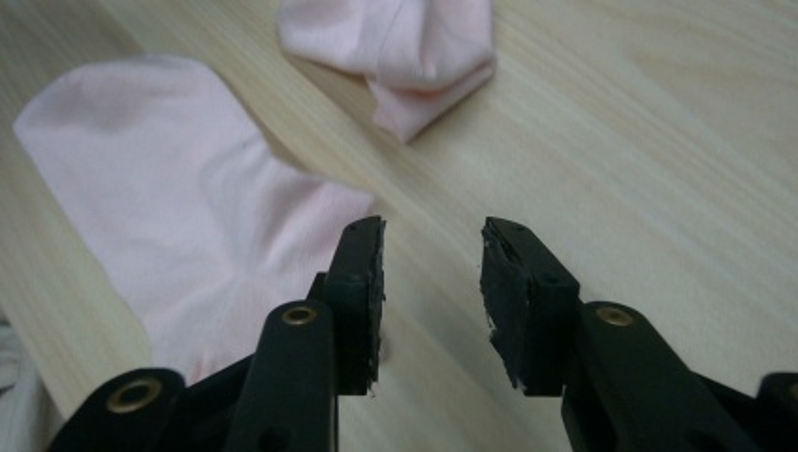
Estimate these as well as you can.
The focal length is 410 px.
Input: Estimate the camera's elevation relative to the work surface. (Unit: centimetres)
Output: 14.0 cm
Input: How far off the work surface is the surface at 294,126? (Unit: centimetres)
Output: 0.0 cm
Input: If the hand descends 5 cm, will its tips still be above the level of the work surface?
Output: no
